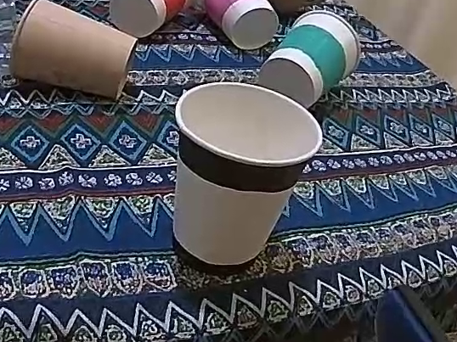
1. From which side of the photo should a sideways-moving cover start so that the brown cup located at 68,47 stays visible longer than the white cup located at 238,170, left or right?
right
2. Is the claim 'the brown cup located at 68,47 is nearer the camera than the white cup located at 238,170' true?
no
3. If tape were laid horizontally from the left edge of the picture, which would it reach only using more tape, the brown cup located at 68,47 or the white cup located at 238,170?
the white cup
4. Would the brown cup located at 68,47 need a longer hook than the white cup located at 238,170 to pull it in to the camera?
yes
